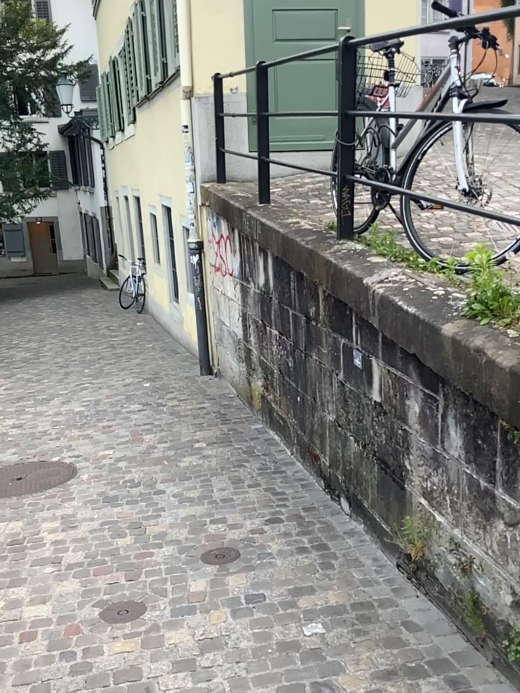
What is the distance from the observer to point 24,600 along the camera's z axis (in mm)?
3430

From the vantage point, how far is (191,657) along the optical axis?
2.87 meters

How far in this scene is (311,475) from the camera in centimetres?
484

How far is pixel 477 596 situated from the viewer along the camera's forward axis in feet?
8.89

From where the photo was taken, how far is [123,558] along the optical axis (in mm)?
3787

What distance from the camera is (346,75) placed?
397 centimetres

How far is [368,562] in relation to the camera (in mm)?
3545

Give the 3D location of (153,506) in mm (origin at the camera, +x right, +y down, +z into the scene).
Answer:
(-596, 892, 4465)

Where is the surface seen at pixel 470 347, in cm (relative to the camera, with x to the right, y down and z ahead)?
(66, 0, 251)

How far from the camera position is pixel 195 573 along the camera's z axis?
357 centimetres

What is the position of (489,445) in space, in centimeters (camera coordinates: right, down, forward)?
(75, 32, 260)

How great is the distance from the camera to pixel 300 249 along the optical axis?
4293mm
